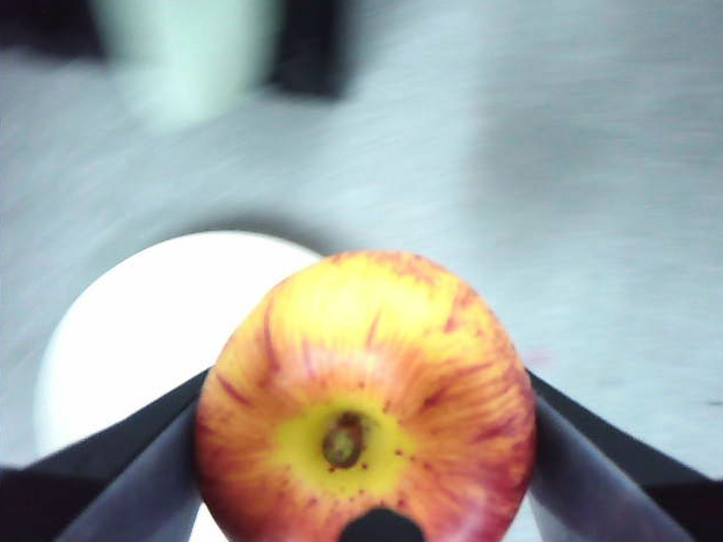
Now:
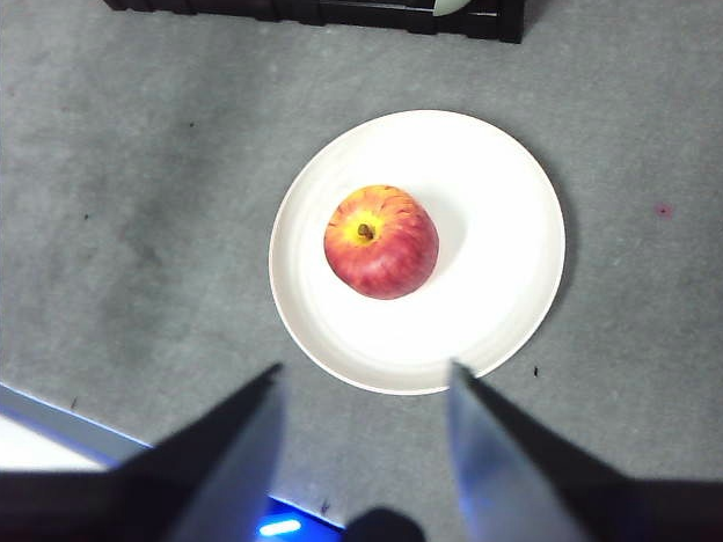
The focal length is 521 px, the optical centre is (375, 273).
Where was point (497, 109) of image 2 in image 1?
[339, 208]
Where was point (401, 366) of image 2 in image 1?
out of view
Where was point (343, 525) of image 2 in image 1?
out of view
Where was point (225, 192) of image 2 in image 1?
out of view
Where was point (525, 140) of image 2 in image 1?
hidden
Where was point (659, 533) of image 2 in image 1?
on the gripper
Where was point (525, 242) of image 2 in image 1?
hidden
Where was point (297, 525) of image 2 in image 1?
out of view
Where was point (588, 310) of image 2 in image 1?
hidden
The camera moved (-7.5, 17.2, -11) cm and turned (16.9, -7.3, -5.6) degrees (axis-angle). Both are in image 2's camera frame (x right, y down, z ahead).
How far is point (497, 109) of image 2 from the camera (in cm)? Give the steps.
In image 1: (339, 208)
Lens distortion: small
With the camera's turn undone = (339, 208) rotated by (-16.9, 7.3, 5.6) degrees = (405, 363)
Shift in y = 363 - 109 = 254 px
Pixels from centre = 363 - 273 = 90 px
Depth = (focal length × move down - pixels from centre × move ahead) / shift = (521 × 17.2 - 90 × (-11)) / 254 = (8961.2 - (-990)) / 254 = 9951.2 / 254 = 39.2 cm
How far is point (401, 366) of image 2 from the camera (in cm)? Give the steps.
In image 1: out of view, so can't triangulate
Depth by eye ≈ 35.1 cm
